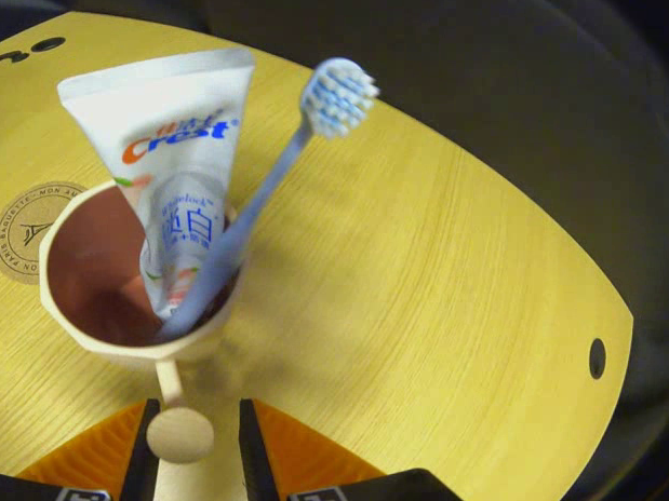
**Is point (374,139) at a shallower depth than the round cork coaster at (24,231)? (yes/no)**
No.

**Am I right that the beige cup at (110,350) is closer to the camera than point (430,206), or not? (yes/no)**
Yes.

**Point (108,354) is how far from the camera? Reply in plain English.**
Close to 8.4 cm.

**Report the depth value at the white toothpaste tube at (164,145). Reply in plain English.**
6.9 cm from the camera.

